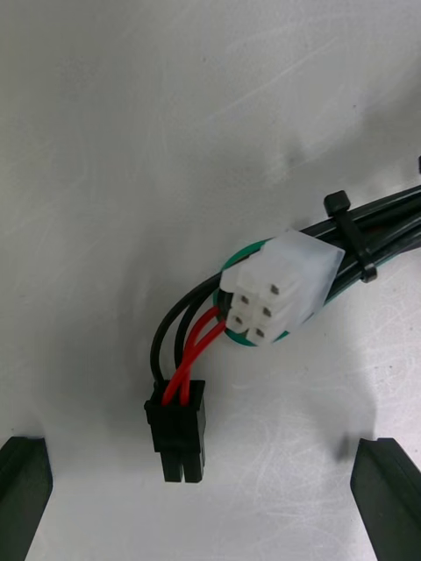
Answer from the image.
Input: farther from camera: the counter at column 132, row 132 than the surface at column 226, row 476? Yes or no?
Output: No.
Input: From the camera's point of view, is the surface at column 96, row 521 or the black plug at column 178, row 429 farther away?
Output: surface at column 96, row 521
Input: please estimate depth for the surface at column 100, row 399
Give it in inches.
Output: 3.8
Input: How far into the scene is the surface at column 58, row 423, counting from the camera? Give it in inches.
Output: 3.8
